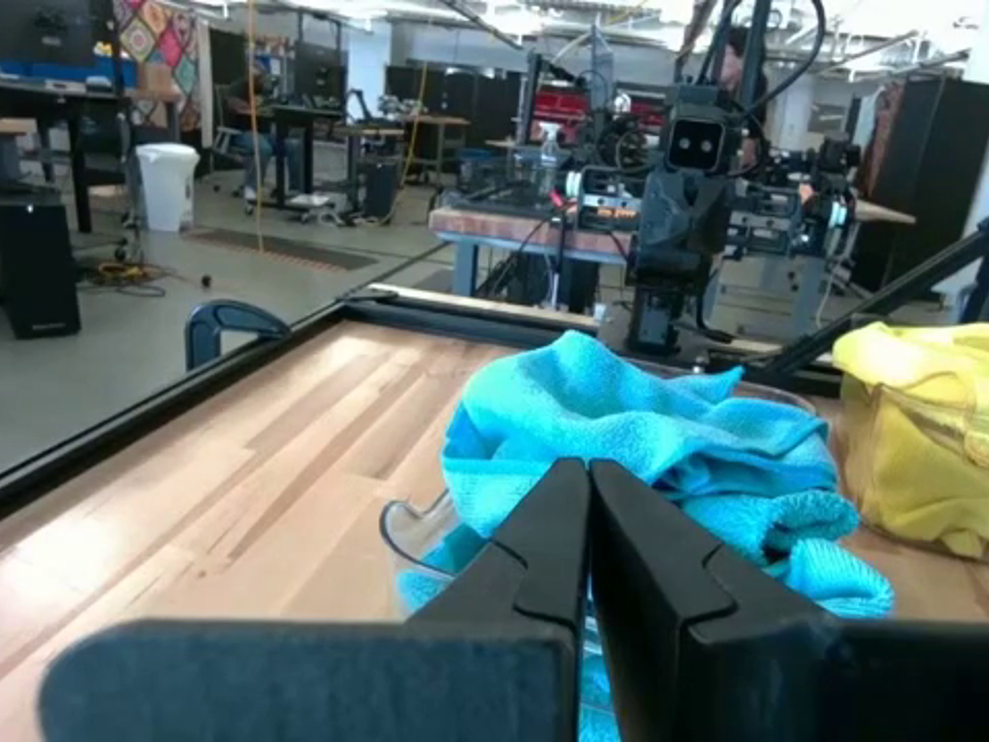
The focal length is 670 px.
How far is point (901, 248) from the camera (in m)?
3.923
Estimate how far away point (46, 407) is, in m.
2.313
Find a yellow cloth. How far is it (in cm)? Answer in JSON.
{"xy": [987, 444], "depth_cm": 42.3}
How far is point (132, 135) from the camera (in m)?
3.943
